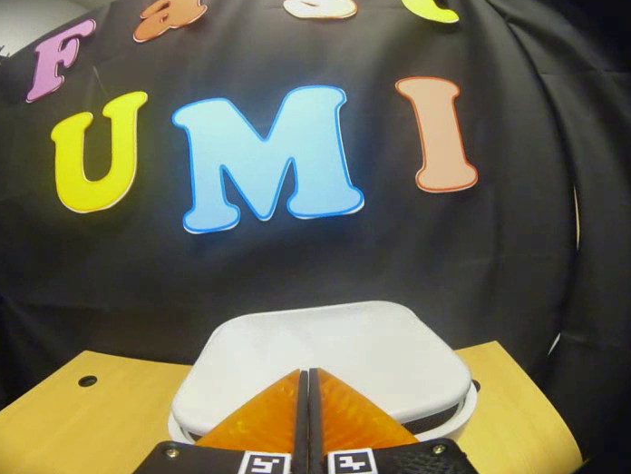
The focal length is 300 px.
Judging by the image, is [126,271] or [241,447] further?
[126,271]

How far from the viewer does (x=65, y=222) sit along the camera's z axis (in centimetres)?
50.4

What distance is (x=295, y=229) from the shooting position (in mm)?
557

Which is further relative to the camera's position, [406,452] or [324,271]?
[324,271]

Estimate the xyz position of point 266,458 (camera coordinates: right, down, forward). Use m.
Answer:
(-0.014, 0.073, 0.060)

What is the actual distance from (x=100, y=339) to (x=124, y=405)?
26.8 centimetres

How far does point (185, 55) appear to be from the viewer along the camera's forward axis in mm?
497

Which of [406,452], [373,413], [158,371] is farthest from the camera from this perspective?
[158,371]

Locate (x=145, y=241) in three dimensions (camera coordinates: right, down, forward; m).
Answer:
(-0.360, 0.006, 0.539)

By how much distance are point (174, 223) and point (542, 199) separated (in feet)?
2.86

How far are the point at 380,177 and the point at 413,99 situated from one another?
0.22 meters

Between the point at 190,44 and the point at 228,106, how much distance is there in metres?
0.25

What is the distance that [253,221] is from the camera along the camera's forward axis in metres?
0.55

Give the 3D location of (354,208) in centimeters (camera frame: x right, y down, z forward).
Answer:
(7.7, -6.3, 55.6)

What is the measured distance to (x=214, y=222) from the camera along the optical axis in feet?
1.79

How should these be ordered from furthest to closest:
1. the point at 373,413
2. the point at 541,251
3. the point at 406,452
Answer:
1. the point at 541,251
2. the point at 373,413
3. the point at 406,452

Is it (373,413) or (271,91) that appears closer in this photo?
(373,413)

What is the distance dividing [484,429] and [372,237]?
1.560ft

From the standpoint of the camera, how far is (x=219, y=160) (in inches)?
20.92

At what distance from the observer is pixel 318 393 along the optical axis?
0.12 meters

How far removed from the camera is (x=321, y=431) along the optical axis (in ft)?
0.28

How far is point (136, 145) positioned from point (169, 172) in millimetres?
118

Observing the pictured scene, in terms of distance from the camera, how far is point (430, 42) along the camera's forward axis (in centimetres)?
51.7
